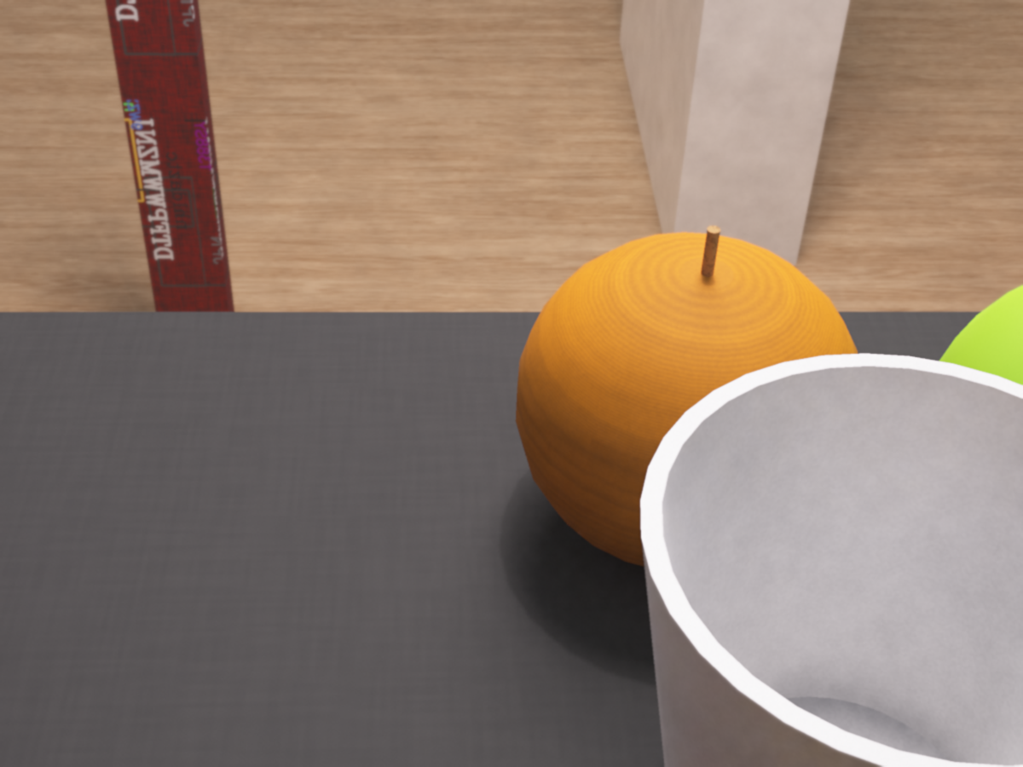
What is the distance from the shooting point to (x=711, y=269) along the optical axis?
10.62 inches

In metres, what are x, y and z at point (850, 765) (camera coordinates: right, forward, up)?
(0.043, 0.178, -0.048)

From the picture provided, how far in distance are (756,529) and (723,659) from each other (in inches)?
2.46

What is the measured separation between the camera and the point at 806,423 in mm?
239

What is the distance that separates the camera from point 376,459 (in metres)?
0.32

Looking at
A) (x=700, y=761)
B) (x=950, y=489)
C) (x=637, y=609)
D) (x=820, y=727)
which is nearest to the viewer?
(x=820, y=727)

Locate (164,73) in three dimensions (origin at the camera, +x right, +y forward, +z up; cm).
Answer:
(-32.6, 132.1, 29.1)

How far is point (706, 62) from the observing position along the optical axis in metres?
1.57

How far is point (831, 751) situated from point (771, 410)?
0.07 metres

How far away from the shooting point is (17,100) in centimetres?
200.4

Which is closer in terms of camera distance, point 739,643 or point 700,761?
point 700,761

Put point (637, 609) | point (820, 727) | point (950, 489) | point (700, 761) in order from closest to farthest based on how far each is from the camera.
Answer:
point (820, 727) → point (700, 761) → point (950, 489) → point (637, 609)

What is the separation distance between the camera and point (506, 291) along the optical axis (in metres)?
1.70

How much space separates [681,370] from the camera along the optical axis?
259mm

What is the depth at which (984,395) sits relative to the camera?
233 millimetres

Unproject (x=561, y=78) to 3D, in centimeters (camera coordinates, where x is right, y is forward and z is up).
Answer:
(7.5, 210.7, 45.6)

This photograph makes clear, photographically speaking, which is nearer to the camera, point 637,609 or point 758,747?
point 758,747

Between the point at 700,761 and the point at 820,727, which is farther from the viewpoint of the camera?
the point at 700,761

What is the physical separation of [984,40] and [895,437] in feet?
7.21

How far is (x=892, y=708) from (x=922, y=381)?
7.1 centimetres

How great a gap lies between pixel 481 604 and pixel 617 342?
0.216 feet

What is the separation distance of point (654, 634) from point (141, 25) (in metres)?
1.19

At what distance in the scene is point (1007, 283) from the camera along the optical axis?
68.79 inches
